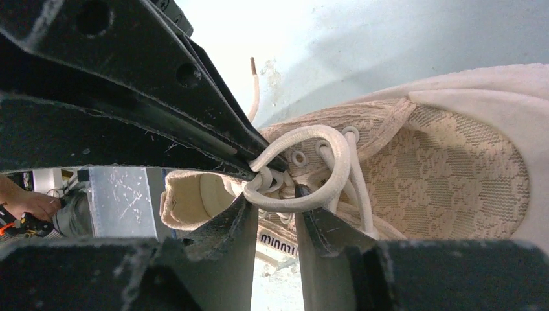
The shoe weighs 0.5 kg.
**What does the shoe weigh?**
The shoe weighs 0.5 kg.

**Of the spot at (x=322, y=92) and the spot at (x=515, y=200), which is a longer way from the camera?**
spot at (x=322, y=92)

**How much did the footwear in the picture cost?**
Can't tell from the photo.

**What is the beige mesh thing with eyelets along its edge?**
A shoe.

**closer one? the spot at (x=371, y=164) / the spot at (x=67, y=248)**
spot at (x=67, y=248)

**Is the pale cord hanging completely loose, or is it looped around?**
It is looped around near the gripper.

**Estimate the distance from the camera to the shoe near (x=453, y=169). In centimeters, please. Digits only.**
10.9

